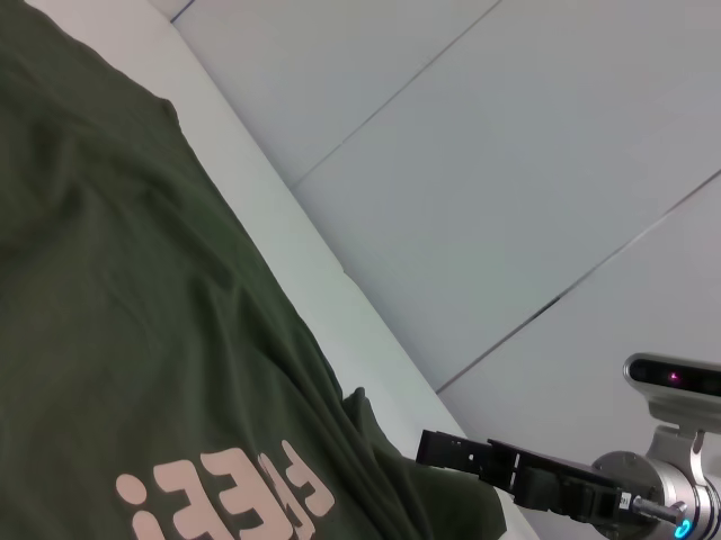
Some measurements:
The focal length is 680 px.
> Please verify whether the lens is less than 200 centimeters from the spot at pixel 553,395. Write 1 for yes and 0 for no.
1
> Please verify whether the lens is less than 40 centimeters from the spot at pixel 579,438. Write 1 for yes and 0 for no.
0
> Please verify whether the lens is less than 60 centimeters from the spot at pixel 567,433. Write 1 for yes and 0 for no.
0
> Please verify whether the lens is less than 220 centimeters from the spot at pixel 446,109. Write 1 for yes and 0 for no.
1
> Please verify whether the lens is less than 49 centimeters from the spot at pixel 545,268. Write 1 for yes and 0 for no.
0
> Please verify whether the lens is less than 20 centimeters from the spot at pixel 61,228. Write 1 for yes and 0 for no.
0
